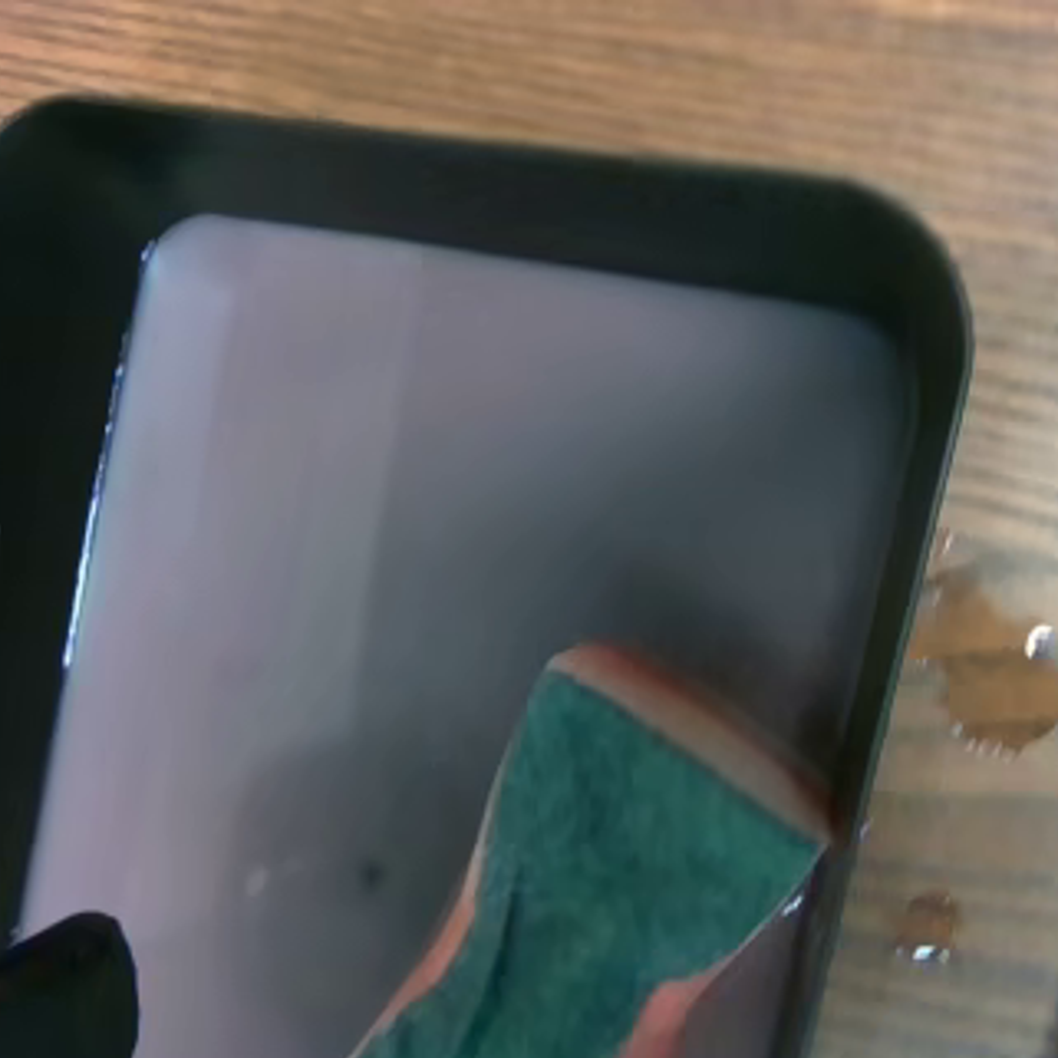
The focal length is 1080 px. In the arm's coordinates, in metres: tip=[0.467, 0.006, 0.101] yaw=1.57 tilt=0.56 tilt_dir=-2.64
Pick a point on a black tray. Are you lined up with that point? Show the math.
Black tray: at (585, 430)
Where the gripper would land: (766, 830)
Offset right in the picture: about -0.041 m
Offset up in the picture: about 0.068 m
Picture right, in the arm's axes = (cos(yaw), sin(yaw)) = (cos(1.57), sin(1.57)) = (0.001, 1.000)
Picture up, in the arm's axes = (-sin(yaw), cos(yaw)) = (-1.000, 0.001)
Move = offset right * picture right + offset up * picture up = -0.041 * (0.001, 1.000) + 0.068 * (-1.000, 0.001) = (-0.068, -0.041) m
New position = tip + move = (0.467, 0.006) + (-0.068, -0.041) = (0.399, -0.035) m
Distance to move = sqrt((-0.068)^2 + (-0.041)^2) = 0.079 m
Lined up (within 0.02 m)? 0.079 >= 0.02, so no
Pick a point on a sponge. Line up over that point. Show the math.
Sponge: at (650, 835)
Where the gripper would land: (766, 830)
Offset right in the picture: about -0.019 m
Offset up in the picture: about -0.002 m
Picture right, in the arm's axes = (cos(yaw), sin(yaw)) = (cos(1.57), sin(1.57)) = (0.001, 1.000)
Picture up, in the arm's axes = (-sin(yaw), cos(yaw)) = (-1.000, 0.001)
Move = offset right * picture right + offset up * picture up = -0.019 * (0.001, 1.000) + (-0.002) * (-1.000, 0.001) = (0.002, -0.019) m
New position = tip + move = (0.467, 0.006) + (0.002, -0.019) = (0.469, -0.013) m
Distance to move = sqrt(0.002^2 + (-0.019)^2) = 0.019 m
Lined up to begin with (within 0.02 m)? 0.019 < 0.02, so yes
